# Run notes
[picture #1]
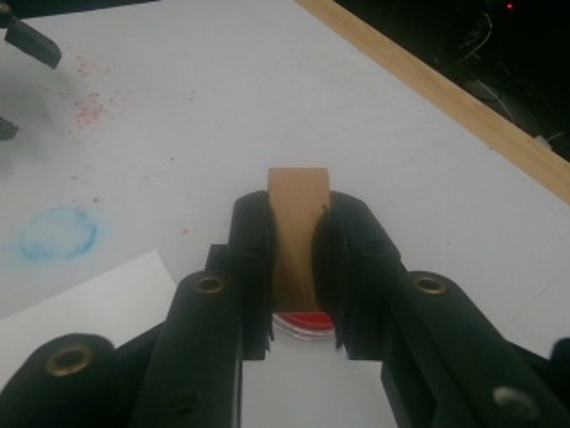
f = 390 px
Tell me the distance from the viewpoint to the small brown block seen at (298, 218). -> 4 inches.
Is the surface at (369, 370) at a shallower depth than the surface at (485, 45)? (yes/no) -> Yes.
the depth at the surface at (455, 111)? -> 18 inches.
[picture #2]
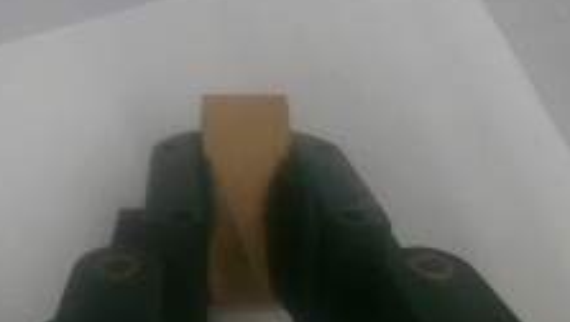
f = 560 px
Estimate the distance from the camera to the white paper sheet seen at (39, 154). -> 4 inches.
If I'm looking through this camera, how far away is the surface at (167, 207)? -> 3 inches.
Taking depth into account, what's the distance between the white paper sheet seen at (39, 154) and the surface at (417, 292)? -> 3 inches.
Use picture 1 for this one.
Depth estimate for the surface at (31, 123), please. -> 12 inches.
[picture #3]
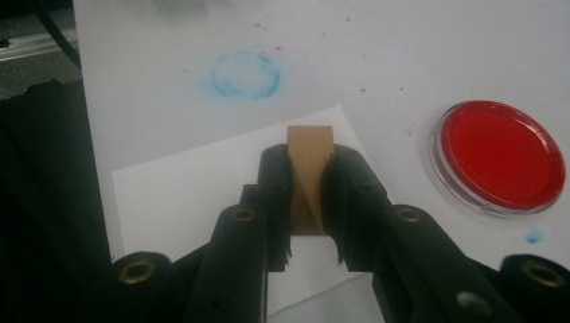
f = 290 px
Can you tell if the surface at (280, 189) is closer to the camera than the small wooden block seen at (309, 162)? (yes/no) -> Yes.
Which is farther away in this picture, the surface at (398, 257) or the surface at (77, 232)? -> The surface at (77, 232).
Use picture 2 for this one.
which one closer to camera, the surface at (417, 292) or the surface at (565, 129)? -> The surface at (417, 292).
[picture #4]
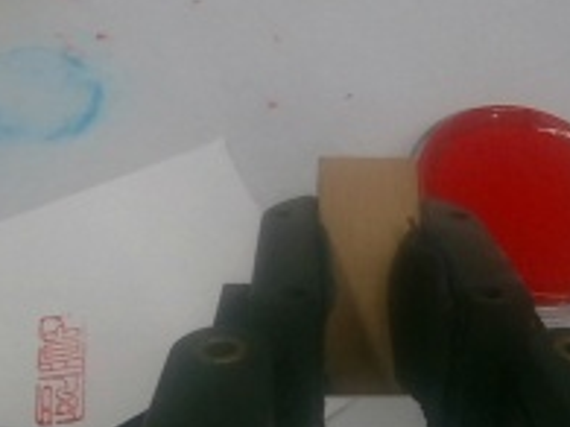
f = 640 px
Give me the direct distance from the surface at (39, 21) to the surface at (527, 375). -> 9 inches.
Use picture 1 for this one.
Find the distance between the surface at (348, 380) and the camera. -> 9 inches.
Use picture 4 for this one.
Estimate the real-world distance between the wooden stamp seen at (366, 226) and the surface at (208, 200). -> 5 inches.
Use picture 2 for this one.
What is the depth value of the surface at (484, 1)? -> 6 inches.
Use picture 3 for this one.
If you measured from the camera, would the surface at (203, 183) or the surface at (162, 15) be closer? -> The surface at (203, 183).
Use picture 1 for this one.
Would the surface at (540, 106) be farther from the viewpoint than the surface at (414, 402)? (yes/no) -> Yes.
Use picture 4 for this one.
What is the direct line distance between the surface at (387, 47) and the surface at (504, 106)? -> 2 inches.
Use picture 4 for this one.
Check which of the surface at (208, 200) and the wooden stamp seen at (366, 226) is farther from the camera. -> The surface at (208, 200).
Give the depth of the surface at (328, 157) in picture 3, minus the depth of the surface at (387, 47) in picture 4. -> -6 inches.
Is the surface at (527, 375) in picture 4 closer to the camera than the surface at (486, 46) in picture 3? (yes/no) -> Yes.
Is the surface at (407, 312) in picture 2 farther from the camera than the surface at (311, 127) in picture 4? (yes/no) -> No.
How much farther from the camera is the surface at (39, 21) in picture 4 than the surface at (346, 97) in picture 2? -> 5 inches.
